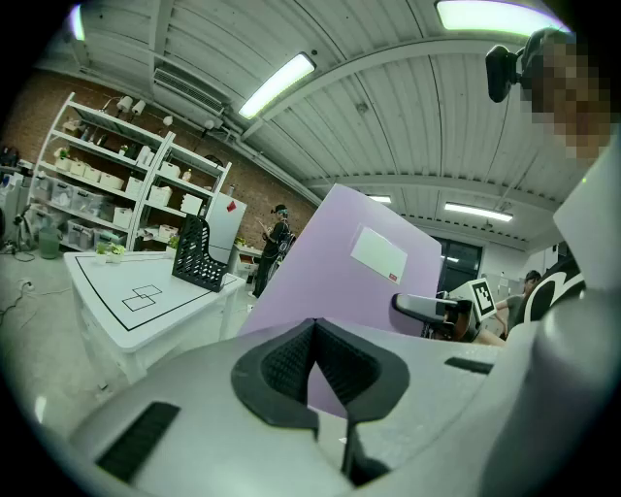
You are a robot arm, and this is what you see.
Q: distance between the file holder @ (199, 257) and the surface at (308, 203)?
about 4.06 metres
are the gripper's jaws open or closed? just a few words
at least partly open
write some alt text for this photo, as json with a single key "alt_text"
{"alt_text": "fisheye view from a gripper in a workshop, with a white table, a black mesh holder, a large pale purple panel and white storage shelves against a brick wall"}
For the log: distance between the surface at (260, 278) and the surface at (189, 255)?
about 1.96 metres
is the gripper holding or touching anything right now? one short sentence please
it doesn't look like it's holding anything.
